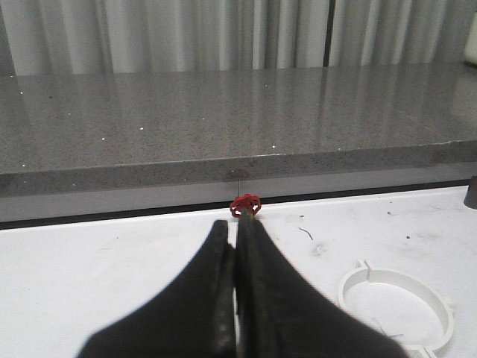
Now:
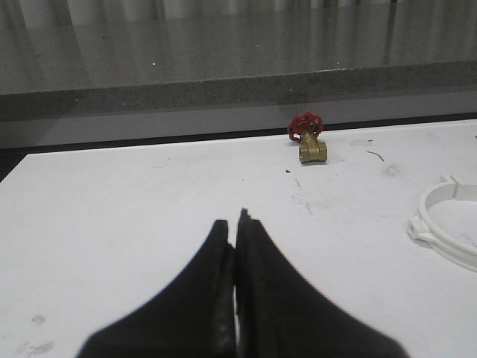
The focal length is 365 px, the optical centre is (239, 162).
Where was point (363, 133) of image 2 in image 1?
[296, 207]
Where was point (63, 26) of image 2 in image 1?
[7, 78]
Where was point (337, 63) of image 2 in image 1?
[273, 147]
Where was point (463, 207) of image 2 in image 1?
[374, 289]
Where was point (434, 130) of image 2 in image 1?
[355, 205]
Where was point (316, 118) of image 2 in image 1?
[255, 199]
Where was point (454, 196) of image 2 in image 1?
[367, 278]
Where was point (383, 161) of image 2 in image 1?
[312, 239]
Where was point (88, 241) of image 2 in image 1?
[37, 340]
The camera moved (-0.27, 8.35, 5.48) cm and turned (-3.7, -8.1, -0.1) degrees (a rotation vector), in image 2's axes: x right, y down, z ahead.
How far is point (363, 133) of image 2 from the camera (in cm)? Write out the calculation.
In image 1: (296, 207)
Lens distortion: small
Without the rotation = (296, 207) rotated by (3.7, 8.1, 0.1) degrees = (350, 184)
Parallax in y = 184 - 133 = 51 px
Pixels from centre = 184 - 162 = 22 px
Depth = (focal length · move down - pixels from centre · move ahead) / parallax = (365 · 8.35 - 22 · 5.48) / 51 = (3047.75 - 120.56) / 51 = 2927.19 / 51 = 57.4 cm
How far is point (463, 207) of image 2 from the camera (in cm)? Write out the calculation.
In image 1: (374, 289)
Lens distortion: small
Without the rotation = (374, 289) rotated by (3.7, 8.1, 0.1) degrees = (432, 271)
Parallax in y = 271 - 207 = 64 px
Pixels from centre = 271 - 162 = 109 px
Depth = (focal length · move down - pixels from centre · move ahead) / parallax = (365 · 8.35 - 109 · 5.48) / 64 = (3047.75 - 597.32) / 64 = 2450.43 / 64 = 38.3 cm
